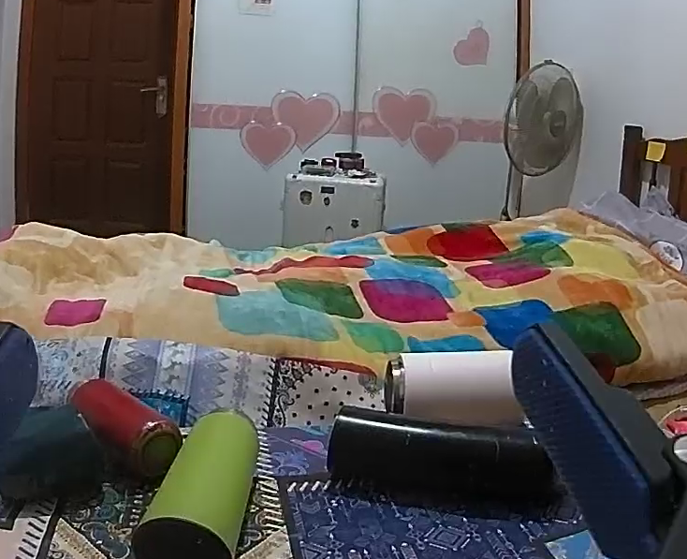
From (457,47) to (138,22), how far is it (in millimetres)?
1587

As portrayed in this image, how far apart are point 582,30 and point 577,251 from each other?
1230 millimetres

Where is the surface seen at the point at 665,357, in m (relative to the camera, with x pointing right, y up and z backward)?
(0.612, -0.174, -0.970)

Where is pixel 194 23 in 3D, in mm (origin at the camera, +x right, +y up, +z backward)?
(-598, 1023, -2102)

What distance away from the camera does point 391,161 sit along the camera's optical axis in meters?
2.418

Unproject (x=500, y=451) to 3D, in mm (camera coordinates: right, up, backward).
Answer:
(126, -141, -437)

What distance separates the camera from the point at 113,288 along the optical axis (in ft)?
2.915

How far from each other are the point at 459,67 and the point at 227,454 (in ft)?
7.527

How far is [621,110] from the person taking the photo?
6.039ft

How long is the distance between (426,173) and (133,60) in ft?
5.131

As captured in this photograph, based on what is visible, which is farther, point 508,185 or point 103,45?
point 103,45

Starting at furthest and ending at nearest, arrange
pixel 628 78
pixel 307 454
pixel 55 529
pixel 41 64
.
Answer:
pixel 41 64 → pixel 628 78 → pixel 307 454 → pixel 55 529

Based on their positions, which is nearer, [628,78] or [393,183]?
[628,78]

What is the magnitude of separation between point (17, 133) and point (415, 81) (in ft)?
6.634

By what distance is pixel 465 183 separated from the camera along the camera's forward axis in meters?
2.510

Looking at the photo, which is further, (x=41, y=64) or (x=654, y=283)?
(x=41, y=64)

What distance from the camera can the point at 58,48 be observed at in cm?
250.8

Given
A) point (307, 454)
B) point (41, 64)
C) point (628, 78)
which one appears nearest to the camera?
point (307, 454)

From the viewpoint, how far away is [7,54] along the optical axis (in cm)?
243.2

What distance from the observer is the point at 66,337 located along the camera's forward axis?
28.60 inches

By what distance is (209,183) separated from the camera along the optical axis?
7.541 ft

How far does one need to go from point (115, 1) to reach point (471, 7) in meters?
1.771

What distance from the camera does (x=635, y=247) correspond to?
50.22 inches
